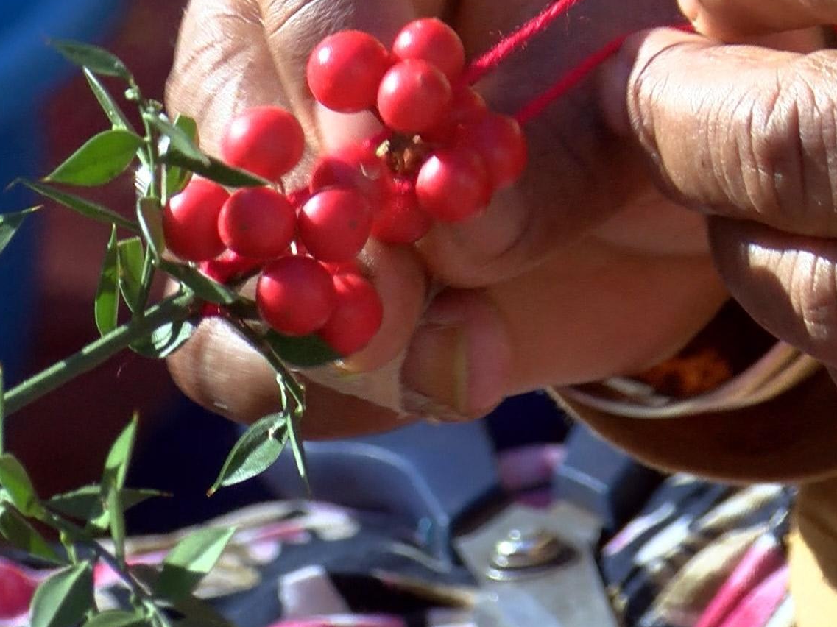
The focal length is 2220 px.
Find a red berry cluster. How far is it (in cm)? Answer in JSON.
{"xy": [280, 236], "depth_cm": 27.9}
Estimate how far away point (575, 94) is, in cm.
34.4
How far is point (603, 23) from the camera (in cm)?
35.9
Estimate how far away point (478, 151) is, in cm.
29.9
